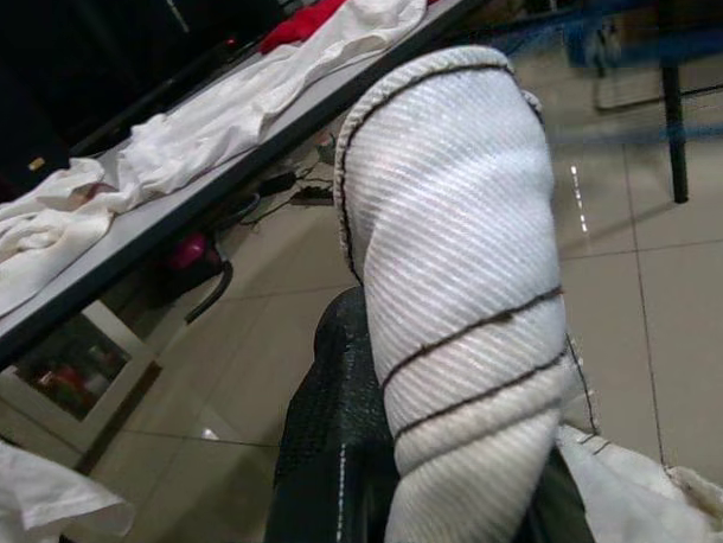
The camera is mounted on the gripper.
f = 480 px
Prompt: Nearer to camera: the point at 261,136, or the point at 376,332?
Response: the point at 376,332

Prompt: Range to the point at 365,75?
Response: 550 mm

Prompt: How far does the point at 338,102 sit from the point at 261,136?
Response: 95 mm

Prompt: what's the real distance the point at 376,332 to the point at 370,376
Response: 8 mm

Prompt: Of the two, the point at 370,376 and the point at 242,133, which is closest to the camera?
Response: the point at 370,376

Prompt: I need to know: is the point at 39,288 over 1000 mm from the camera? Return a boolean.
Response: false

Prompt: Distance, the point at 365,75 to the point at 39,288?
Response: 404 mm

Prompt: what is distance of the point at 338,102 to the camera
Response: 541 mm

